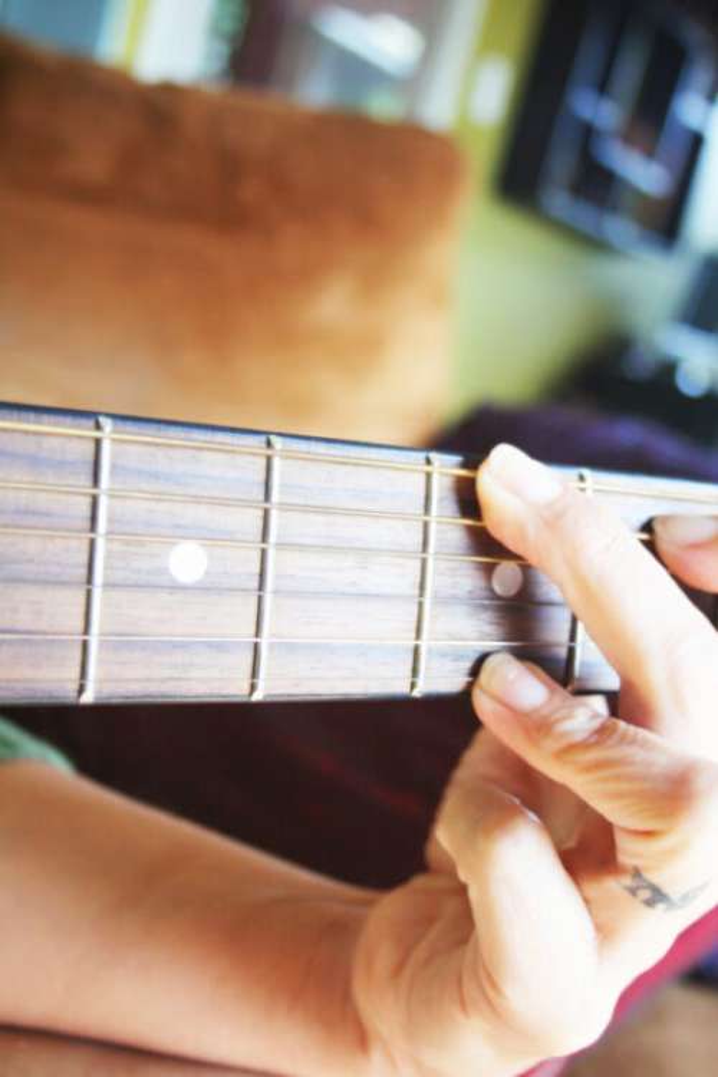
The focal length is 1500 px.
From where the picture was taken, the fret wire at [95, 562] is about 0.266 m away.
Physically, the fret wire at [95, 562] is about 0.051 m in length.
